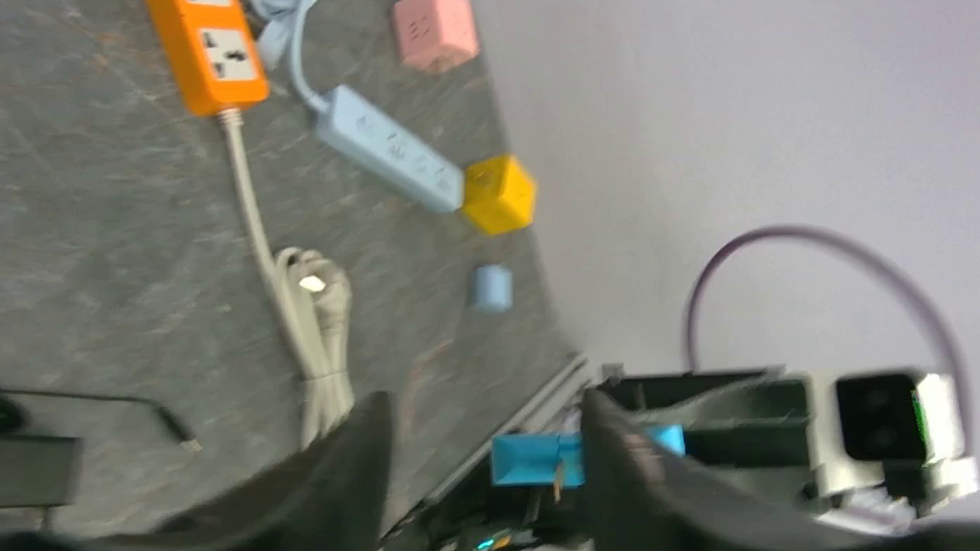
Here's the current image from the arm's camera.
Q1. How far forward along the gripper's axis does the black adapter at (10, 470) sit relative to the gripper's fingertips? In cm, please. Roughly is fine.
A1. roughly 5 centimetres

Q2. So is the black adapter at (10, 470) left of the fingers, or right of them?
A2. left

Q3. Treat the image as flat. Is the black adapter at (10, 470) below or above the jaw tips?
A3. below

